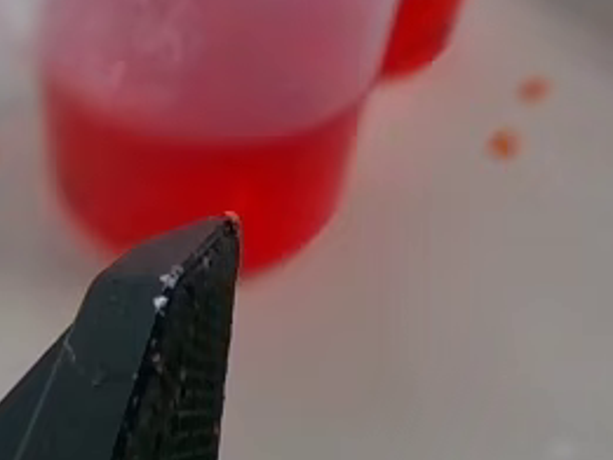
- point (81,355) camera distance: 2.8 in
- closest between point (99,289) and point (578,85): point (99,289)
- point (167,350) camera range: 2.9 in
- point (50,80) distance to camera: 8.4 in
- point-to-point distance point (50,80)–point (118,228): 1.6 in
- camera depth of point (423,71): 12.0 in
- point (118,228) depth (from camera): 9.1 in
